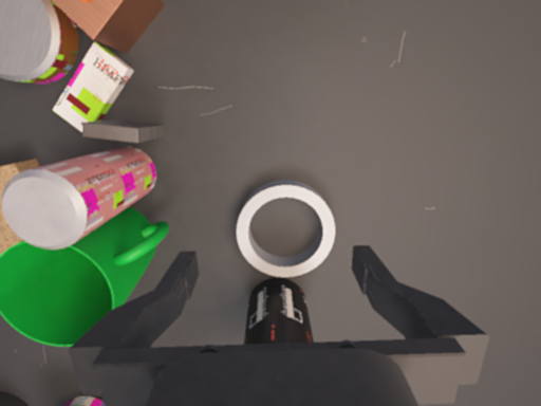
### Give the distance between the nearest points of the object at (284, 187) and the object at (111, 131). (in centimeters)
10 centimeters

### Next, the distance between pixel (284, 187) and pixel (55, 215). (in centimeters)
18 centimeters

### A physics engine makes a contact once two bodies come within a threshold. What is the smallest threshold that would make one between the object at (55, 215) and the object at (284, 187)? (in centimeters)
9 centimeters

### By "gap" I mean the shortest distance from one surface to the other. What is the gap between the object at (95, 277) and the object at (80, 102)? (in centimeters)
7 centimeters

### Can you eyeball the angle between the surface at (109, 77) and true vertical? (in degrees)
90 deg

